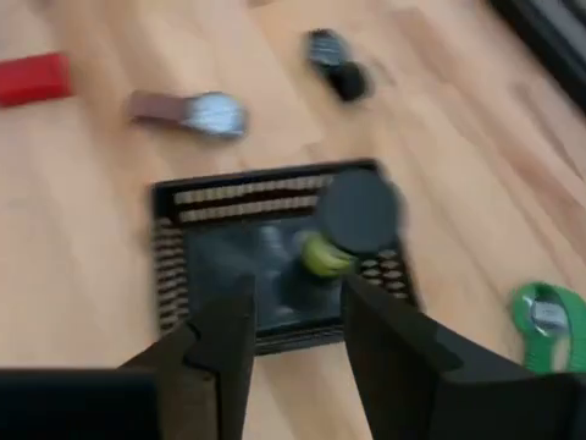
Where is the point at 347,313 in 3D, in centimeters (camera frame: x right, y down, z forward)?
(1.3, 2.3, 9.9)

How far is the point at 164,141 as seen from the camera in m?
0.315

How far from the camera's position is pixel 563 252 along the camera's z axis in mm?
331

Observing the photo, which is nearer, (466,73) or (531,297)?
(531,297)

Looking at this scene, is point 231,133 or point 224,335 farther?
point 231,133

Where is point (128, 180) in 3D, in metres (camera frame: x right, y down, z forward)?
(-0.128, -0.031, 0.300)

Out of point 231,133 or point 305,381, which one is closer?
point 305,381

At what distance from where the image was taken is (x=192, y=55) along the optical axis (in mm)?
346

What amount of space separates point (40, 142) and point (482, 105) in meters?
0.379

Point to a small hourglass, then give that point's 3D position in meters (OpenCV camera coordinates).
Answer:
(344, 226), at (0.026, 0.003, 0.203)

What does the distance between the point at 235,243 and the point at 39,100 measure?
0.203 m

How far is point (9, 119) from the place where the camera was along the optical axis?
0.302 metres

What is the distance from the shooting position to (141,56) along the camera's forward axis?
339mm

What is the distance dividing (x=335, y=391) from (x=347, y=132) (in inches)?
8.00

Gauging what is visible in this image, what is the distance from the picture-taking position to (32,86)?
11.76 inches

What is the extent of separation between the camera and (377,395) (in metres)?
0.081

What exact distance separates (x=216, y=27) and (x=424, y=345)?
36.4 centimetres

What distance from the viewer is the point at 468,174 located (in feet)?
1.127
